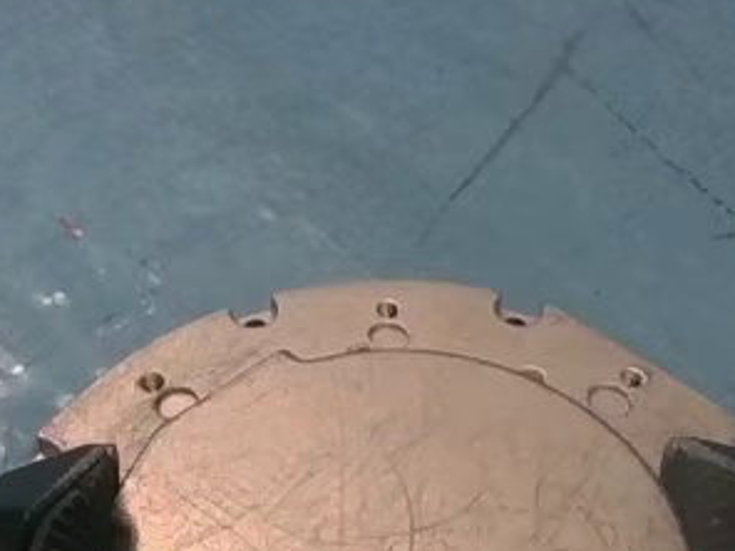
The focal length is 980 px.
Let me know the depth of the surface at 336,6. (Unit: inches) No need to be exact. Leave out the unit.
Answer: 10
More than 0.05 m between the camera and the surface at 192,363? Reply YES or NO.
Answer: YES.
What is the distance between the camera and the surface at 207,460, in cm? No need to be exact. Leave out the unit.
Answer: 11
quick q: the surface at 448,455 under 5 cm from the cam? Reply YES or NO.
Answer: NO.
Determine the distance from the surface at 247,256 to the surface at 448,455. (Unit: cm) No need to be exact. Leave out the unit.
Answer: 10
